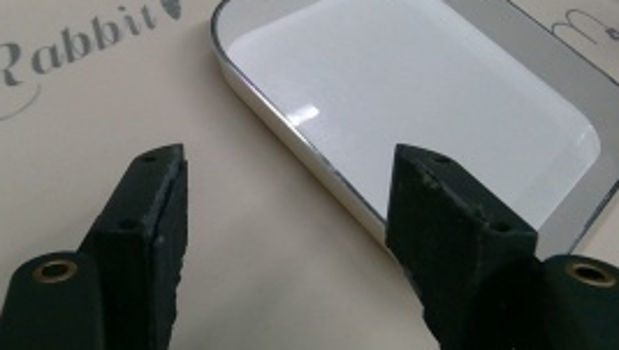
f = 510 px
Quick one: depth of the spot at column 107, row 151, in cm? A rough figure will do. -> 17 cm
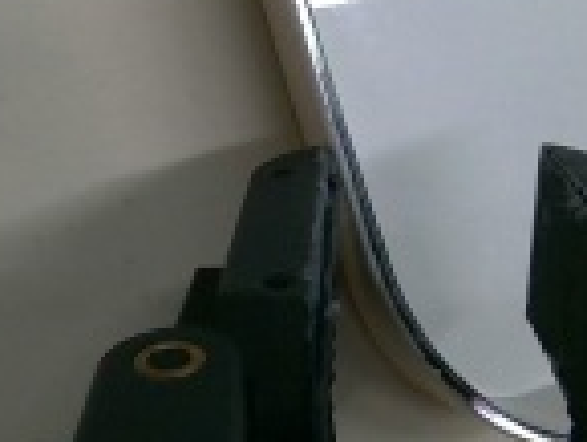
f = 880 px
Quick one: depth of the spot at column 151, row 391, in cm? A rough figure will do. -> 7 cm
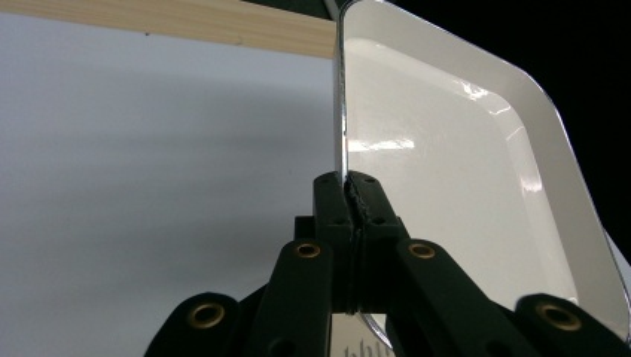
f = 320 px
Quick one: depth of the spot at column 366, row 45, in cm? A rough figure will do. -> 20 cm
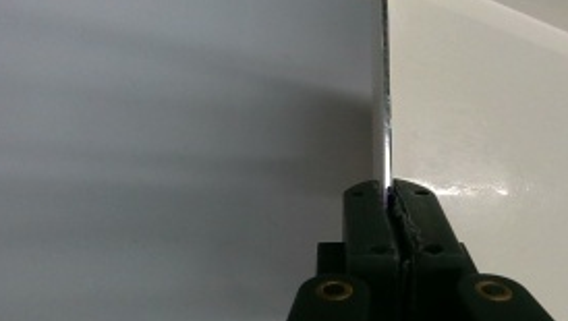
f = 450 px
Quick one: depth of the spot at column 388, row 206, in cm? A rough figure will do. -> 10 cm
